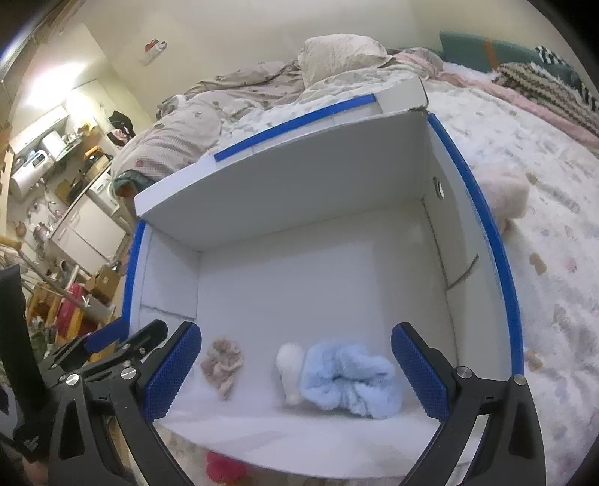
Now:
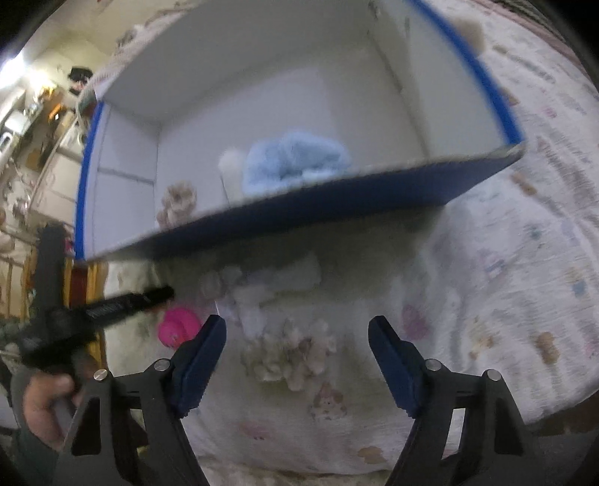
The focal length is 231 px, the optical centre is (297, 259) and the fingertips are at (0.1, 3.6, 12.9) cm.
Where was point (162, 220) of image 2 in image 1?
[207, 370]
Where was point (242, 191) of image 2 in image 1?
[299, 390]
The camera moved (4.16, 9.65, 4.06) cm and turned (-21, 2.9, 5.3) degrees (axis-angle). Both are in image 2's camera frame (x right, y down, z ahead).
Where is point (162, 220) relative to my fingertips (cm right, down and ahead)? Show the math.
In image 1: (207, 370)
Lens distortion: too large to triangulate
Depth: about 23.8 cm
Right of the camera: about -16.1 cm
Down from the camera: about -4.6 cm
From the fingertips = (right, down, depth) - fingertips = (-16.1, -4.6, 23.8) - (0.1, 3.6, 12.9) = (-16.2, -8.2, 10.9) cm
Between the fingers? no
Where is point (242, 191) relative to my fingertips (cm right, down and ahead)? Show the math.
In image 1: (299, 390)
Lens distortion: too large to triangulate
Depth: about 17.1 cm
Right of the camera: about -4.3 cm
Down from the camera: about -5.3 cm
From the fingertips = (right, down, depth) - fingertips = (-4.3, -5.3, 17.1) - (0.1, 3.6, 12.9) = (-4.4, -8.9, 4.2) cm
Between the fingers? no
